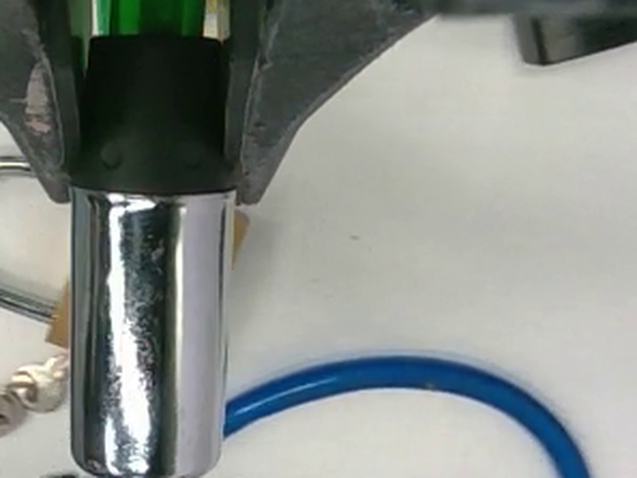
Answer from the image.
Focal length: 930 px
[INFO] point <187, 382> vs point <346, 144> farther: point <346, 144>
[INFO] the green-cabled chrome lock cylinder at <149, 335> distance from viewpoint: 11.6 centimeters
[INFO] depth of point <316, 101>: 10.2 centimeters
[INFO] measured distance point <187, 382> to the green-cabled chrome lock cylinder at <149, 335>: 0.8 centimeters
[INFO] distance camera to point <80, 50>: 8.5 centimeters
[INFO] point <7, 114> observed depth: 9.9 centimeters
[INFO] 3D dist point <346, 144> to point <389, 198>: 2.5 centimeters
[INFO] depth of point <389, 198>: 33.6 centimeters
